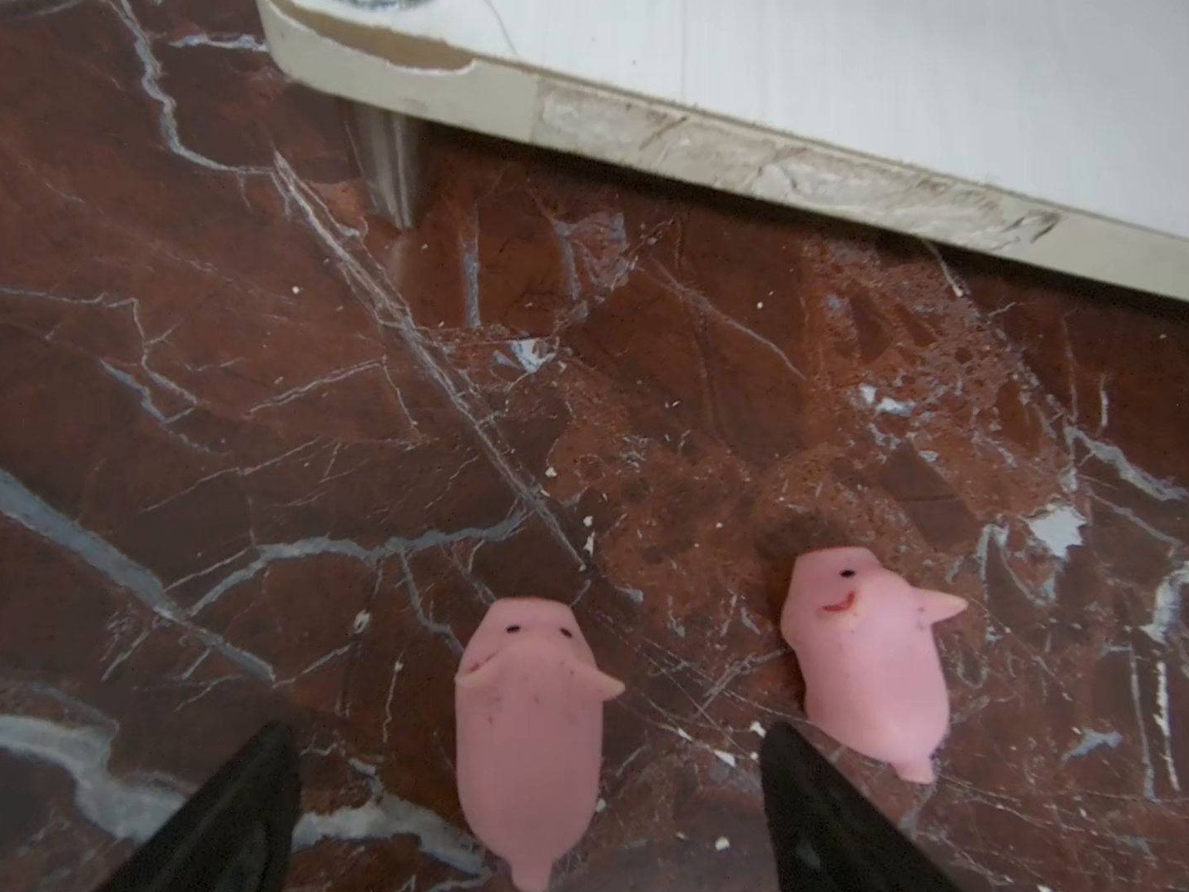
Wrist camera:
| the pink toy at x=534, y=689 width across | 3.0 cm |
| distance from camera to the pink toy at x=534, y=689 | 11.1 cm |
